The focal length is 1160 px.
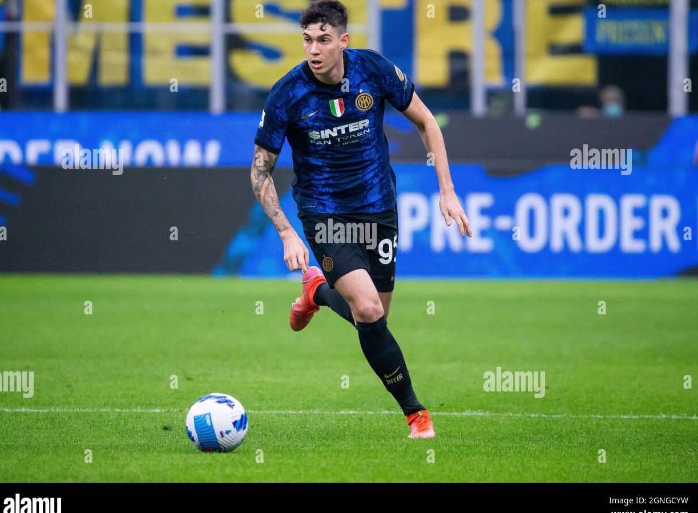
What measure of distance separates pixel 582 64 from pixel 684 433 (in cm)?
1549

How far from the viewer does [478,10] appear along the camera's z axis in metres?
20.0

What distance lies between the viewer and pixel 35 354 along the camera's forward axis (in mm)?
9670

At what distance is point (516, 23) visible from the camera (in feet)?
67.0

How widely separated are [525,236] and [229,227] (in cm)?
410

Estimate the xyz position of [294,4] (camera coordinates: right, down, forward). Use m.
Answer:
(-0.96, -4.39, 20.22)

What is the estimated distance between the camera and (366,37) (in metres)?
19.9

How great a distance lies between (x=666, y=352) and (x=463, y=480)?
5.37 meters

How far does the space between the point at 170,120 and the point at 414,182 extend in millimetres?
3599

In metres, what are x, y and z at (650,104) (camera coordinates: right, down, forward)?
(5.58, -2.81, 21.45)

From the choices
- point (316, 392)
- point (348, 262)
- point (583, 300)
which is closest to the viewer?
point (348, 262)

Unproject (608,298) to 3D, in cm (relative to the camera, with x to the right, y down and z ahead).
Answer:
(319, 52, 1423)

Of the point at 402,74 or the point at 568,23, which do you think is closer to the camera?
the point at 402,74

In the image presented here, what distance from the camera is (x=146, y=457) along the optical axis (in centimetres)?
579

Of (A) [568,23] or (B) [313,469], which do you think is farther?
(A) [568,23]

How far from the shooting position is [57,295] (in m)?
14.1

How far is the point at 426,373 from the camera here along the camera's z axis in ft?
29.5

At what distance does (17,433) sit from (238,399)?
1.70m

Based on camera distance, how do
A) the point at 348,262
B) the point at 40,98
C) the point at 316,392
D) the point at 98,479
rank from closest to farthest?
the point at 98,479
the point at 348,262
the point at 316,392
the point at 40,98

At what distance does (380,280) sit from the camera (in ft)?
22.1

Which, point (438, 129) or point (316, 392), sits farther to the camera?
point (316, 392)

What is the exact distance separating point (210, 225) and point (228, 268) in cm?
68

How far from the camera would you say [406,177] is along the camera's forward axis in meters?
15.9
